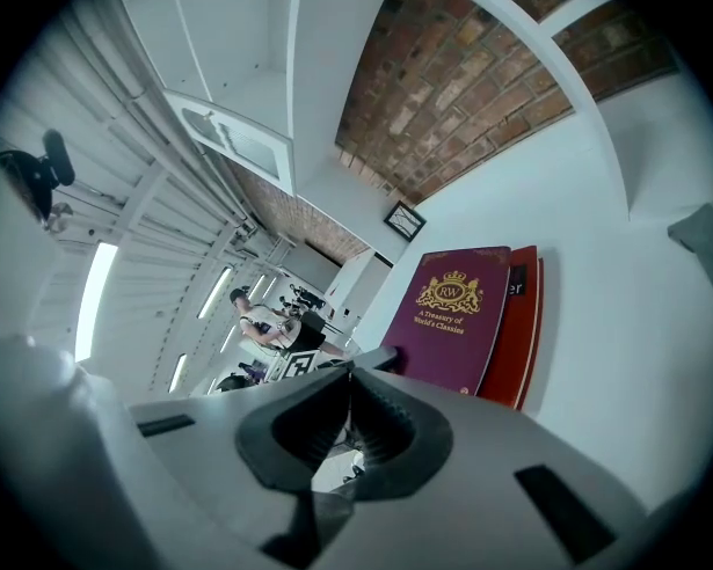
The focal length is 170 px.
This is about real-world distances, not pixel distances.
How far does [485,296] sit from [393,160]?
0.651 meters

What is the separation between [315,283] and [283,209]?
4.080 ft

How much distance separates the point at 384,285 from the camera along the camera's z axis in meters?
0.723

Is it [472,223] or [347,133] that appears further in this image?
[347,133]

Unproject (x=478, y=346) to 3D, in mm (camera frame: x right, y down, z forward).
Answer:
(141, 72, 175)

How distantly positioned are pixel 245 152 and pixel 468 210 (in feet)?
2.628

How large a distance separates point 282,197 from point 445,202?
160.4cm

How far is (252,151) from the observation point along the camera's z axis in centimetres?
46.9

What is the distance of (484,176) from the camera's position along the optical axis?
1.250ft

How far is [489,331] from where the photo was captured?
174 millimetres

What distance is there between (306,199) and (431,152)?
1.611ft

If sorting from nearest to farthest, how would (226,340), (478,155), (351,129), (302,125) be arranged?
(302,125), (478,155), (351,129), (226,340)

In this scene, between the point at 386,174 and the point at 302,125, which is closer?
the point at 302,125

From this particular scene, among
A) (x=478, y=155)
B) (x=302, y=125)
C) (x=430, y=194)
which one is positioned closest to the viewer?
(x=302, y=125)

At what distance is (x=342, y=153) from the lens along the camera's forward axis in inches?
27.59

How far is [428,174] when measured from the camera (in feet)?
1.897

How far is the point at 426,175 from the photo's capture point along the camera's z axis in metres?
0.588

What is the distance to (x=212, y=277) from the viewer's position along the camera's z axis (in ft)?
10.138

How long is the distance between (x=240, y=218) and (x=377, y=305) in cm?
294.5

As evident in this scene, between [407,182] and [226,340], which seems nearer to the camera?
[407,182]

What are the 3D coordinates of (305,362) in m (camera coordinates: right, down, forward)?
(-0.078, 0.119, 0.252)

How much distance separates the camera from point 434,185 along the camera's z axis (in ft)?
2.009

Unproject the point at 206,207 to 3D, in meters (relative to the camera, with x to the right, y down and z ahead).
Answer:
(-2.196, -1.136, 1.987)
